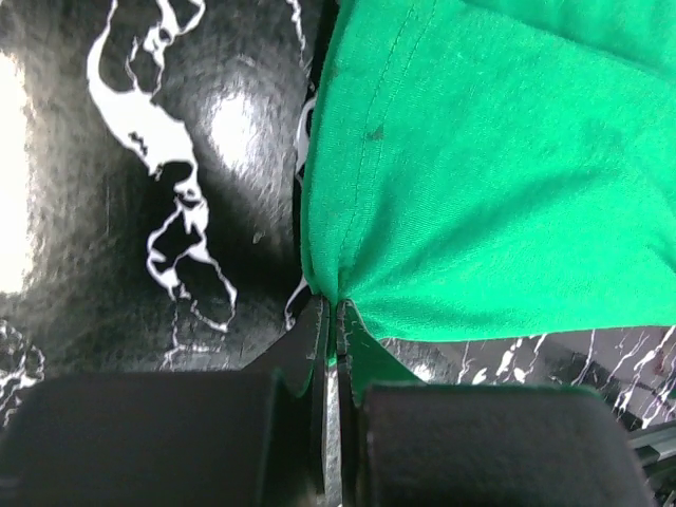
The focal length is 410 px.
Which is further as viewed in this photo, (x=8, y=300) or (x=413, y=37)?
(x=413, y=37)

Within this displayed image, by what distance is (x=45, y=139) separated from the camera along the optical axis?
0.099m

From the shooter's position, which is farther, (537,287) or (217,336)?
(537,287)

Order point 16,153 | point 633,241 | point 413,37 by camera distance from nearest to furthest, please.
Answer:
point 16,153
point 413,37
point 633,241

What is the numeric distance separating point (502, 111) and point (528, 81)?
0.015 m

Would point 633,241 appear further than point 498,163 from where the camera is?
Yes

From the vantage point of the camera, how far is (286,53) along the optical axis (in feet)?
0.378

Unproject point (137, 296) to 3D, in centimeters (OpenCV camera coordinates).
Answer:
(-6.1, 1.2, 12.3)

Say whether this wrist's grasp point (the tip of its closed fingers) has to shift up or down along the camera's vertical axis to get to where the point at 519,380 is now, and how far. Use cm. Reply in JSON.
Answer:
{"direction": "down", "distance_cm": 5.2}

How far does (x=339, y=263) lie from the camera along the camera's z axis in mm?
145

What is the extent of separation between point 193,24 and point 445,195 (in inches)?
4.01

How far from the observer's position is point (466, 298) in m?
0.184

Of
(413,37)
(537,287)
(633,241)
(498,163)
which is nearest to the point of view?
(413,37)

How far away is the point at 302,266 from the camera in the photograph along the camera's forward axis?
0.144 m

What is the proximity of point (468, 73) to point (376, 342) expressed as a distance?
0.102 m

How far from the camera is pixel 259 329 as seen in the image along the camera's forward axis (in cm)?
14.7

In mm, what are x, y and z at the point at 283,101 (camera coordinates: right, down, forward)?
(-16, -45, 120)

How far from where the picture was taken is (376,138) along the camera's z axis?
139 millimetres

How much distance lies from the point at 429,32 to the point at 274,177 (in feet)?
0.225

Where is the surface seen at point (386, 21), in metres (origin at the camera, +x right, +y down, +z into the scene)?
(0.014, -0.072, 0.124)

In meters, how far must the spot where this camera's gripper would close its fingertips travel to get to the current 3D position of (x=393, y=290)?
0.025

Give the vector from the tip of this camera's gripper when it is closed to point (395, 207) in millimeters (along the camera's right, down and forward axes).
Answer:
(22, -37, 1)

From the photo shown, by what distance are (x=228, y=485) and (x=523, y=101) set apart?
168mm

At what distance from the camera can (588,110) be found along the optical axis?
0.176 metres

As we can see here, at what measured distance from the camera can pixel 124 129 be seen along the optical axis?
0.345 ft

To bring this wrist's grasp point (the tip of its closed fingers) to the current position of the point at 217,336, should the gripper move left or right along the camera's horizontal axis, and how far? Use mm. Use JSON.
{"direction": "left", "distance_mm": 40}

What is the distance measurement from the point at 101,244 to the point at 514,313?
181 mm
